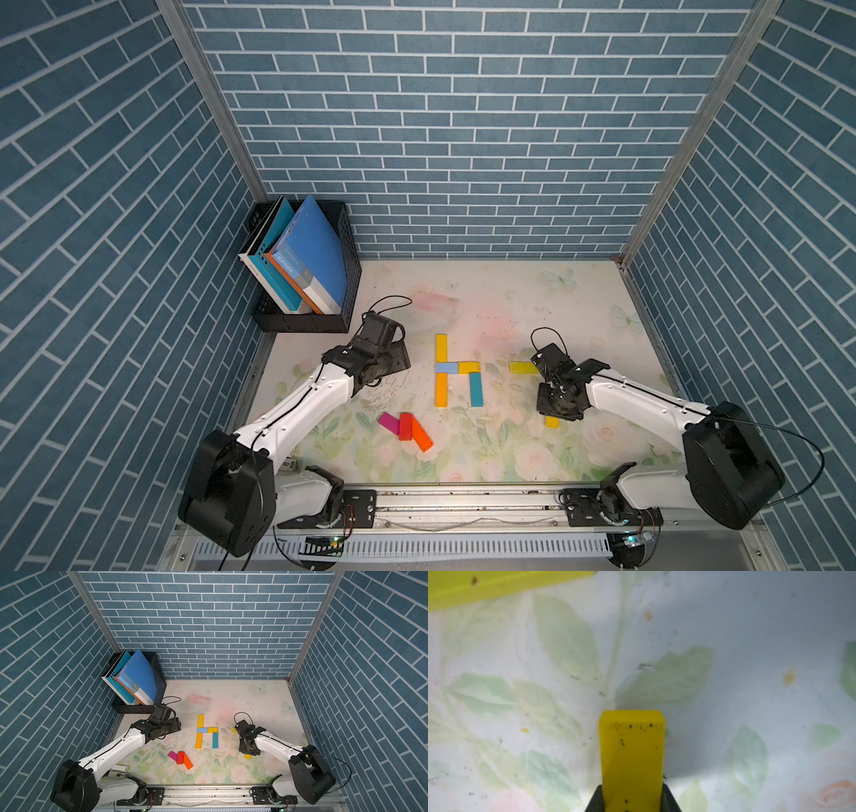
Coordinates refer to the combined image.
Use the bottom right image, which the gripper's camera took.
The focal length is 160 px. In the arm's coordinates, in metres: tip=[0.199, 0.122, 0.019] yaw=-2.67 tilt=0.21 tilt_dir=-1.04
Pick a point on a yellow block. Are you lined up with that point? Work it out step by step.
Yellow block: pixel (631, 749)
Where the gripper would land: (627, 789)
Gap right in the picture ~ 0.002 m
Gap up in the picture ~ 0.032 m
Picture right, in the arm's axes = (cos(yaw), sin(yaw)) = (cos(-2.67), sin(-2.67)) = (-0.891, -0.454)
Picture up, in the arm's axes = (-sin(yaw), cos(yaw)) = (0.454, -0.891)
Move = gap right * picture right + gap up * picture up = 0.002 * (-0.891, -0.454) + 0.032 * (0.454, -0.891) = (0.013, -0.029) m
Goal = tip + move = (0.199, 0.122) + (0.013, -0.029) = (0.212, 0.093) m
Length of the move = sqrt(0.013**2 + (-0.029)**2) = 0.032 m
Lined up (within 0.02 m)? 0.032 >= 0.02, so no
